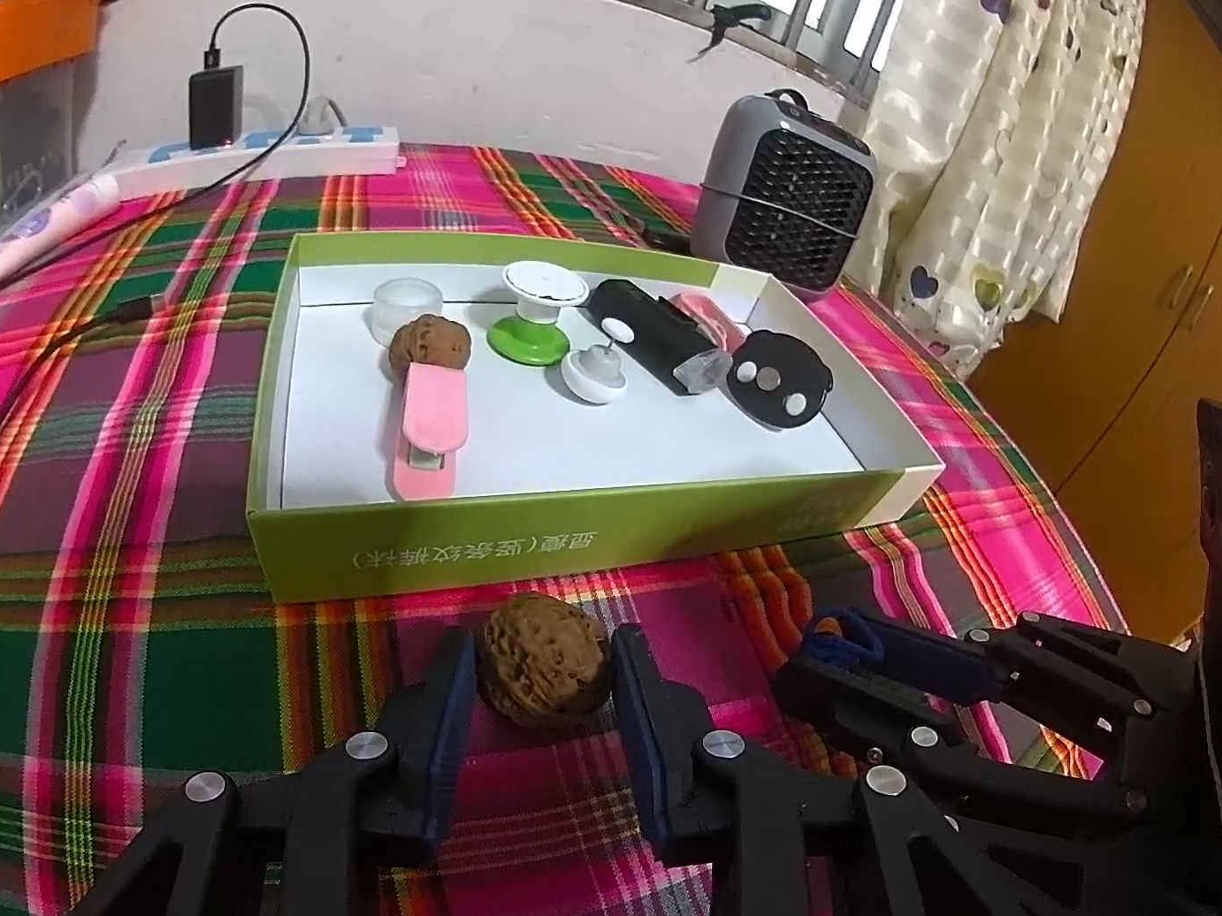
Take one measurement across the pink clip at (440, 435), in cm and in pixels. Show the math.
True span ≈ 1.7 cm
Opposite edges: (400, 429), (466, 439)
Span in pixels = sqrt((466 - 400)^2 + (439 - 429)^2) = 67 px
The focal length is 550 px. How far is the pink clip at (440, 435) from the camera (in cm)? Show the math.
Depth = focal length * true span / span in pixels = 550 * 1.7 / 67 = 14.0 cm
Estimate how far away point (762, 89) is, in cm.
48.3
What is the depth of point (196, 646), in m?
0.11
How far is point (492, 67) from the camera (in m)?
0.42
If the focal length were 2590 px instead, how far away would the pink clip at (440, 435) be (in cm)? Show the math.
Depth = focal length * true span / span in pixels = 2590 * 1.7 / 67 = 65.7 cm
